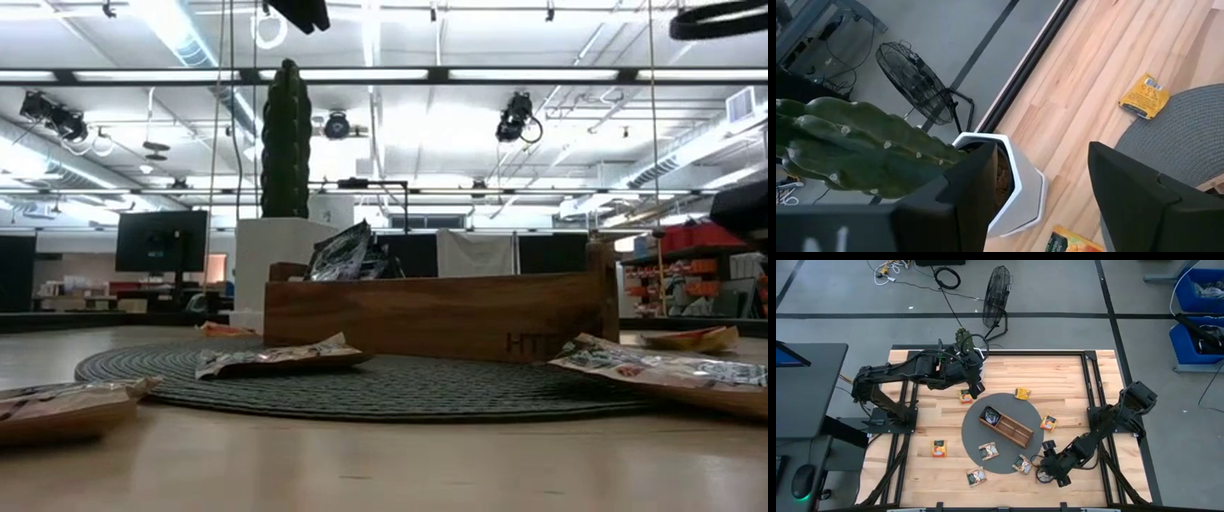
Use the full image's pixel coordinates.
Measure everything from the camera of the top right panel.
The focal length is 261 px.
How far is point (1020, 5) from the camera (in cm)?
191.0
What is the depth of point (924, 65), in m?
1.36
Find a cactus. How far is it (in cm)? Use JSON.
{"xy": [850, 143], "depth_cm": 16.1}
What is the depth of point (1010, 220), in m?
0.34
